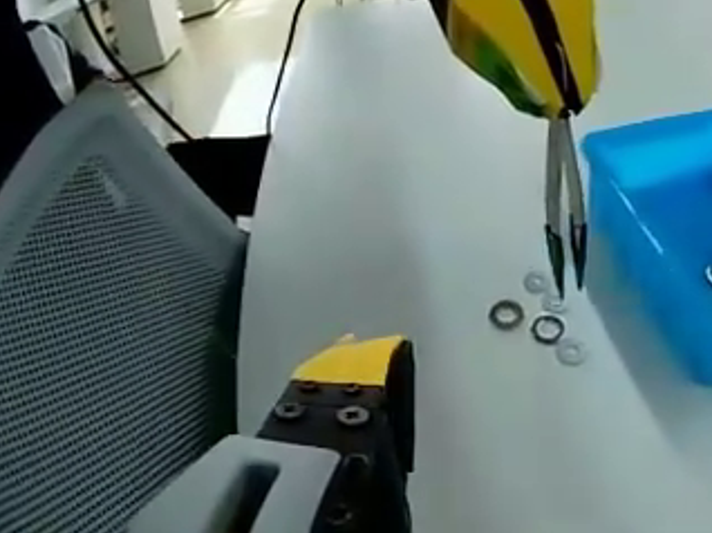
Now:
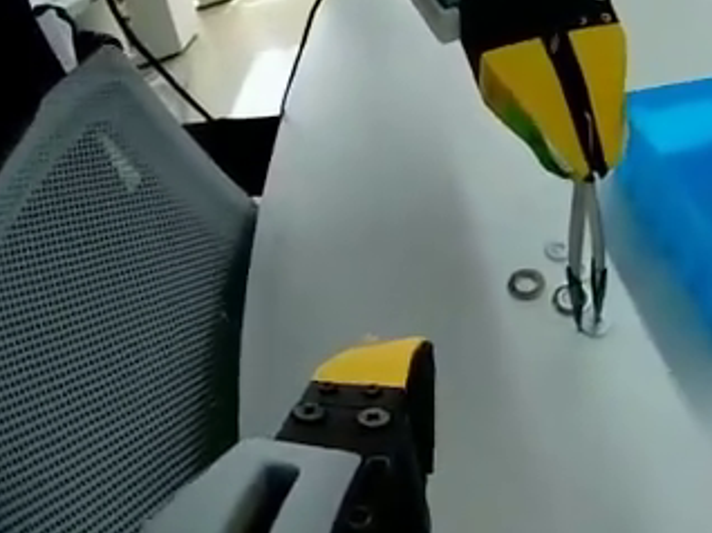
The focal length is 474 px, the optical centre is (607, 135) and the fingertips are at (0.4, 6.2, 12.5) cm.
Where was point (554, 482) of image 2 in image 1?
[534, 500]
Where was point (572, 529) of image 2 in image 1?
out of view
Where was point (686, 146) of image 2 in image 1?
[658, 181]
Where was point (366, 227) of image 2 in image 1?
[350, 254]
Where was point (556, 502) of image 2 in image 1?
[536, 519]
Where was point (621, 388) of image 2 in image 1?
[597, 414]
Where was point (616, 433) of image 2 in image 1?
[593, 455]
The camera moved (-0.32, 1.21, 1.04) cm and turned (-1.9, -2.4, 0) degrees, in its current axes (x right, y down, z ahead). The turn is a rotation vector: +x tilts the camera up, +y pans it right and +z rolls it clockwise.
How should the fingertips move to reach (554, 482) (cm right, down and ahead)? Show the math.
Match in image 1: (534, 500)
Lens distortion: too large to triangulate
Estimated depth ≈ 15.0 cm
Right of the camera ≈ -2.1 cm
Down from the camera ≈ 13.8 cm
Offset = (right, down, depth) - fingertips = (-2.1, 13.8, 15.0) - (0.4, 6.2, 12.5) = (-2.5, 7.6, 2.5) cm
Is that point where the fingertips would close? no
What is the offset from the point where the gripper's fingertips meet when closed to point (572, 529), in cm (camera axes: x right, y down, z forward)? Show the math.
Match in image 1: out of view, so can't triangulate
Estimated depth ≈ 13.3 cm
Right of the camera ≈ -1.3 cm
Down from the camera ≈ 15.0 cm
Offset = (right, down, depth) - fingertips = (-1.3, 15.0, 13.3) - (0.4, 6.2, 12.5) = (-1.7, 8.8, 0.8) cm
Is that point where the fingertips would close? no
